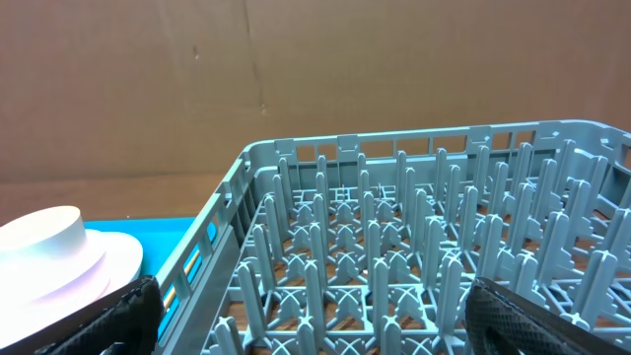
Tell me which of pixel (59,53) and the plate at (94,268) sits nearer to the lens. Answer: plate at (94,268)
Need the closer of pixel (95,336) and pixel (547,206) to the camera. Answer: pixel (95,336)
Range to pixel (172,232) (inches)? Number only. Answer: 18.1
